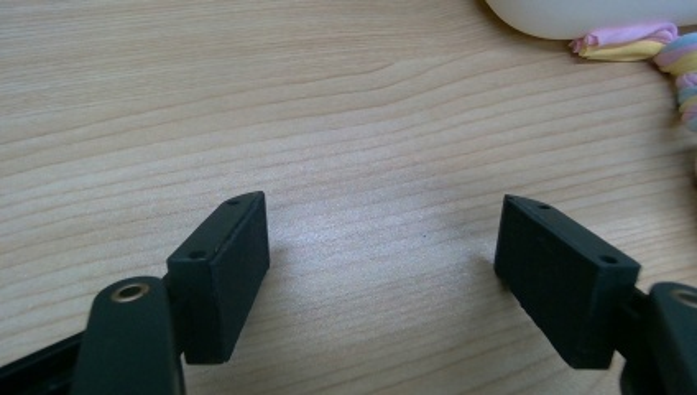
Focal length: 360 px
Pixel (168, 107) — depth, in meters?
around 0.136 meters
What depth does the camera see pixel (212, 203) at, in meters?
around 0.116 meters
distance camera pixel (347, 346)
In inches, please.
around 3.7 inches
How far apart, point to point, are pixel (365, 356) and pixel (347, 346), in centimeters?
around 0.5 centimeters
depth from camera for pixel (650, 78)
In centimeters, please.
around 14.4 centimeters
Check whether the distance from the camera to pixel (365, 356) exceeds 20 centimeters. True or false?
false
